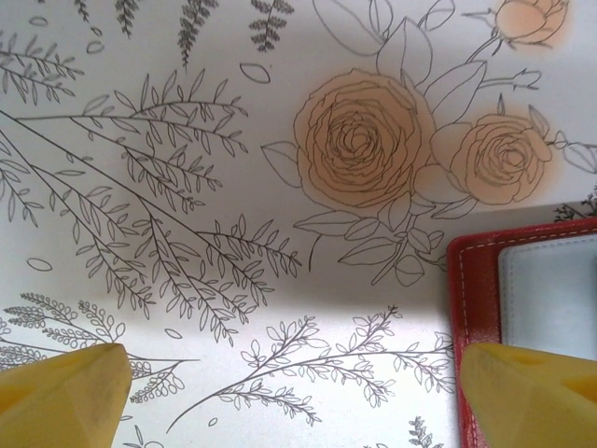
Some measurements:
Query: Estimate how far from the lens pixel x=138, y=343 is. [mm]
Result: Approx. 118 mm.
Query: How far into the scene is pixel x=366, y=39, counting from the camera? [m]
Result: Approx. 0.101 m.
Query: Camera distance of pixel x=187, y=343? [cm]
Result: Approx. 11.8 cm.
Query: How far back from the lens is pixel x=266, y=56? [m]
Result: Approx. 0.102 m.
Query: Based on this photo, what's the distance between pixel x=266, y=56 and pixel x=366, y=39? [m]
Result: Approx. 0.028 m.
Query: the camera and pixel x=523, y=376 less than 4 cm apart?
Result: No.
